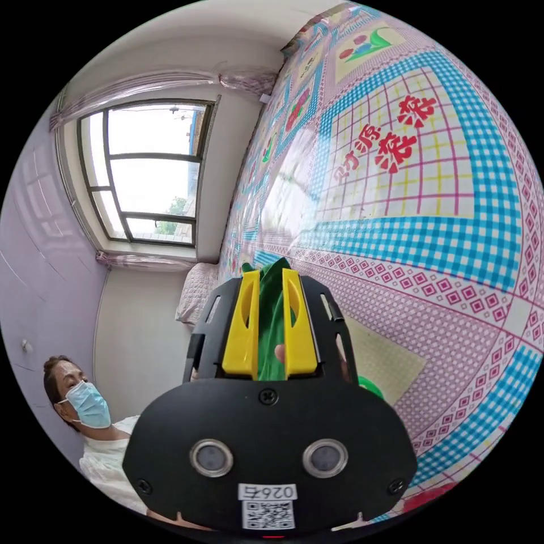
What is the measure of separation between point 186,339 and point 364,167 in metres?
3.030

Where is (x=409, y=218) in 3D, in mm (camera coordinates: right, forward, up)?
(126, 109, 53)

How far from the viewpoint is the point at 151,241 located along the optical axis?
2.280 m

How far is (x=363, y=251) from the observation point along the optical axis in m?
0.162

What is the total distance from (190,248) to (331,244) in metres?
2.891

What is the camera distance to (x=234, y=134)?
1154mm

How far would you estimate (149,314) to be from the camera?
2.293 meters

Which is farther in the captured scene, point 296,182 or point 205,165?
point 205,165

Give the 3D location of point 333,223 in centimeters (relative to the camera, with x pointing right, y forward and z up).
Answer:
(8.6, 21.2, 7.5)

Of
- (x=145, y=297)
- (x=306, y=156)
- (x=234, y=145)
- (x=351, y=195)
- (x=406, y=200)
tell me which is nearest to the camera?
(x=406, y=200)

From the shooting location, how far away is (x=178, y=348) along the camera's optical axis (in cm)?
232.8

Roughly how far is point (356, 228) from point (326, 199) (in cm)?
8.6

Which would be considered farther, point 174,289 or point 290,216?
point 174,289

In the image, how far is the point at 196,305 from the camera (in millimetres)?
2282

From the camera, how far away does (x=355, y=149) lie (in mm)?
165

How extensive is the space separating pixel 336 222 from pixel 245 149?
1678mm

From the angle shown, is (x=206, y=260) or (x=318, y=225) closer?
(x=318, y=225)

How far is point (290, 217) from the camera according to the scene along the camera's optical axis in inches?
13.47

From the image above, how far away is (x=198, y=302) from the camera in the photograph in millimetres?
2296

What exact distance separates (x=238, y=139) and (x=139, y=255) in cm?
241.8

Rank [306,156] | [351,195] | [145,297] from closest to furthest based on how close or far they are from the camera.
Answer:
[351,195] < [306,156] < [145,297]

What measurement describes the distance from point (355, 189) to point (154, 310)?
3.191 m

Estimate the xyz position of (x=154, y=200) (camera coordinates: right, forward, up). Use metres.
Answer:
(-1.675, 1.740, 1.056)
